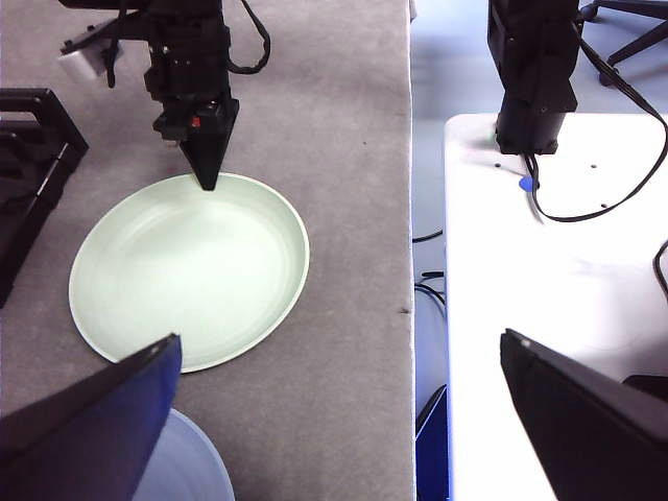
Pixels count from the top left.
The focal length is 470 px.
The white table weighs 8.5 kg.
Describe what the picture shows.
A black robot arm reaches down to a pale green plate on a grey surface, with part of a blue plate nearby and another black arm over a white table.
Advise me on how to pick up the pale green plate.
Grip it gently by the rim and keep it level as you lift.
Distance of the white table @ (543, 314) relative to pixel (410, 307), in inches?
4.2 inches.
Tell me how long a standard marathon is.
A standard marathon is about 42.2 kilometres long.
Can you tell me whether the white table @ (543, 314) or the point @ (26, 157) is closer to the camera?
The white table.
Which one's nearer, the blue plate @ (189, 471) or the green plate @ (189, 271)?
The blue plate.
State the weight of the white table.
8.5 kg
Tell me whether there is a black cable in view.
Yes, there is.
